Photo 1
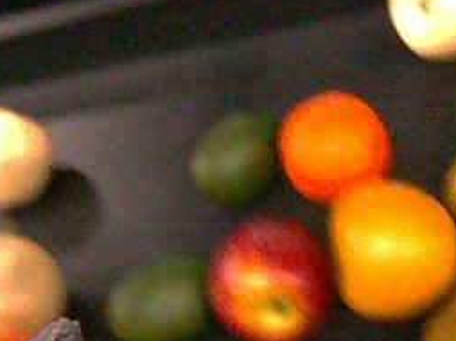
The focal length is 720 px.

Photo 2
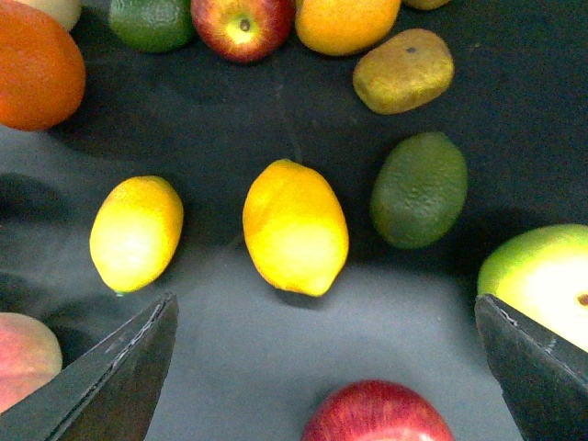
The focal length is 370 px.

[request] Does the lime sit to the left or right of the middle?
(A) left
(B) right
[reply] B
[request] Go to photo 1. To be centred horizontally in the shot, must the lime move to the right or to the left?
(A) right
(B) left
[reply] A
